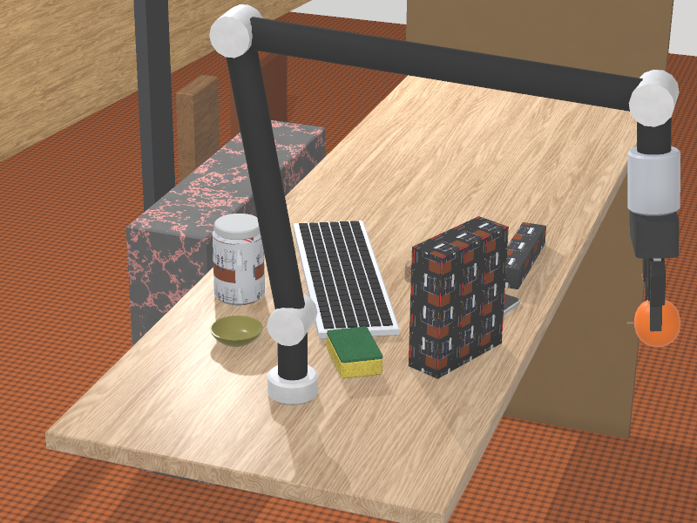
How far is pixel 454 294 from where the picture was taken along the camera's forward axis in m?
2.326

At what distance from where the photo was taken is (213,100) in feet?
15.484

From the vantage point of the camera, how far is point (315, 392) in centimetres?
230.0

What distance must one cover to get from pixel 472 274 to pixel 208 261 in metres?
1.202

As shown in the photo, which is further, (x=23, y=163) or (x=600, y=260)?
(x=23, y=163)

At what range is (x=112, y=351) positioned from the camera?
4.283 meters

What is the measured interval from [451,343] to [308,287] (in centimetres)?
34.9

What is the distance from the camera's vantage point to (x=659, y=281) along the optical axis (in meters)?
2.013

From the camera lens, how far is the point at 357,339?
2.405 meters

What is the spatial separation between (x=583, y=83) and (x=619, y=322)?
1853mm

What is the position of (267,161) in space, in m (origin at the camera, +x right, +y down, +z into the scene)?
(-0.112, -0.138, 2.153)

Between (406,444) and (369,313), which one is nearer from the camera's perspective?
(406,444)

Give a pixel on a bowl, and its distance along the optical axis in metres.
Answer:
[236,330], 2.487 metres

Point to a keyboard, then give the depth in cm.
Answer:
(344, 278), 264.6 cm

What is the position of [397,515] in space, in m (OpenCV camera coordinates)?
(0.065, 0.338, 2.064)

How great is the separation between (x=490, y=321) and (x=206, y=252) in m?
1.140

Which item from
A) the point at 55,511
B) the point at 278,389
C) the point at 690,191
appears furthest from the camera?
the point at 690,191

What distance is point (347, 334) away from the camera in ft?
7.941

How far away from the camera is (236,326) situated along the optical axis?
8.171 feet
